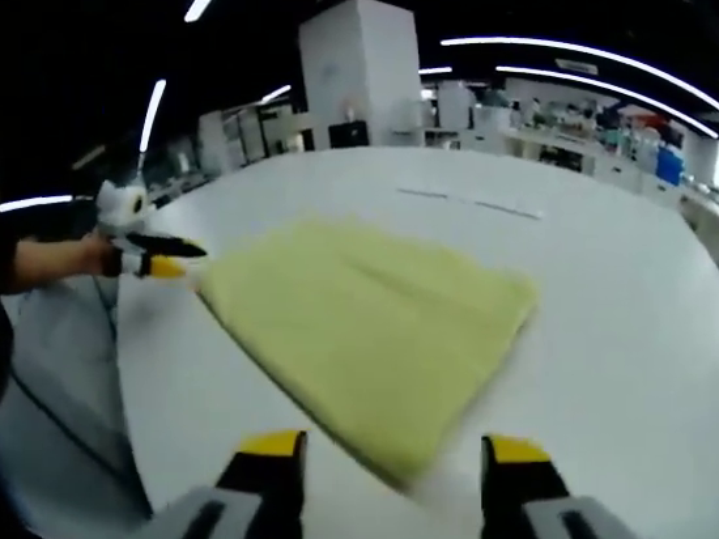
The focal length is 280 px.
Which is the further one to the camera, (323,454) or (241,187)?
(241,187)

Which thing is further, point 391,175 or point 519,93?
point 519,93

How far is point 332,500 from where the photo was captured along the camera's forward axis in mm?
107

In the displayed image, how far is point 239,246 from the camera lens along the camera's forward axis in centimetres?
42.2

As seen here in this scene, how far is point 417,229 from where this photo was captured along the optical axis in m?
0.37

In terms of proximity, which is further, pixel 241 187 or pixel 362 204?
pixel 241 187

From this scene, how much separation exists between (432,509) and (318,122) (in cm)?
368.3

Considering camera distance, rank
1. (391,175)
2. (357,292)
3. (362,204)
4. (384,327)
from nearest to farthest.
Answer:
(384,327)
(357,292)
(362,204)
(391,175)

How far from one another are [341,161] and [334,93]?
2.53 metres

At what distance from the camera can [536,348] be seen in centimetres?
16.3

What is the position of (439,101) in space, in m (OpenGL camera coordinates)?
(0.681, 1.580, -2.128)

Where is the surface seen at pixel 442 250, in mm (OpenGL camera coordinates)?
(87, 21, -281)

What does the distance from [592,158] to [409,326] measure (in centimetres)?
231.6

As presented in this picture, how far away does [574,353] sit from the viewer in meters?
0.15

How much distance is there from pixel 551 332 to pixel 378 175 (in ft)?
1.94

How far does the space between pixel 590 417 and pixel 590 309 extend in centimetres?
12.1

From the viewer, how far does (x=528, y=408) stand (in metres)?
0.12

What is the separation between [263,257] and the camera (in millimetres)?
354

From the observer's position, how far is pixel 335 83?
107.06 inches

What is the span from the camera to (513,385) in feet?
0.46

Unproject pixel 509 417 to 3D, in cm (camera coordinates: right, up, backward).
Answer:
(8.5, -8.4, -12.4)

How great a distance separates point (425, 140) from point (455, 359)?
294.6cm

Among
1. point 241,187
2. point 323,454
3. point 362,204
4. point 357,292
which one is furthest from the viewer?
point 241,187
